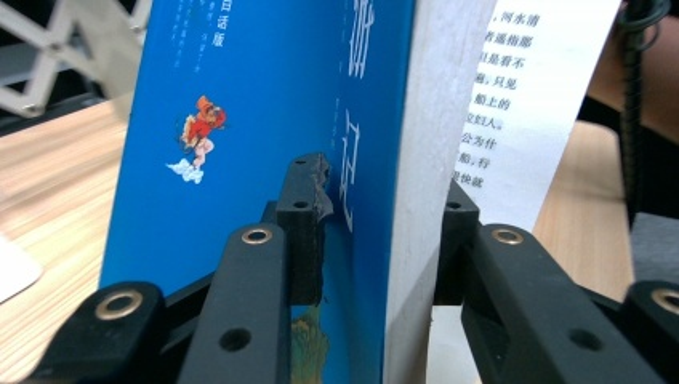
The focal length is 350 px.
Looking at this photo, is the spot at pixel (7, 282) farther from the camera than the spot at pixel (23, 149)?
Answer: No
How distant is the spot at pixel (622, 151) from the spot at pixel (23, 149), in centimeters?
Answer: Roughly 66.1 centimetres.
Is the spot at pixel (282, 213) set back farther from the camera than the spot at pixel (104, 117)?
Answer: No
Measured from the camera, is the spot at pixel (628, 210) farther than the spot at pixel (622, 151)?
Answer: No
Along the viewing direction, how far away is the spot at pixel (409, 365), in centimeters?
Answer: 7.9 centimetres or so.
